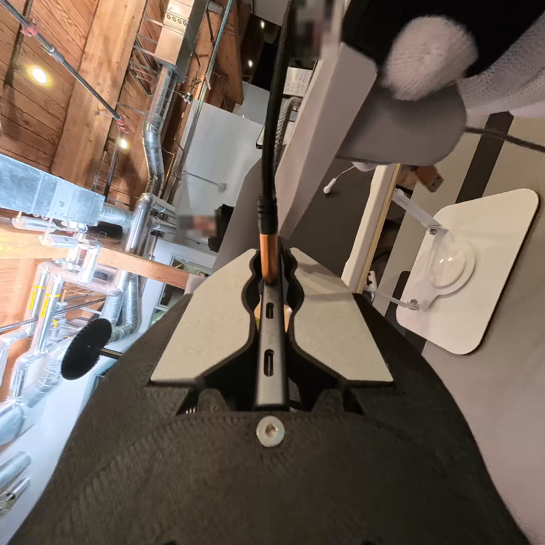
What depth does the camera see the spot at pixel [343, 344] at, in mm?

72

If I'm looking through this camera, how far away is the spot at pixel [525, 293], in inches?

10.0

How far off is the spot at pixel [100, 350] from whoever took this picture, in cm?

155.1

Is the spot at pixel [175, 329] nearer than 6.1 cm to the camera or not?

No

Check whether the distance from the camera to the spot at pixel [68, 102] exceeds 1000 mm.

Yes

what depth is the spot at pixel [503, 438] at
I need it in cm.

23.3

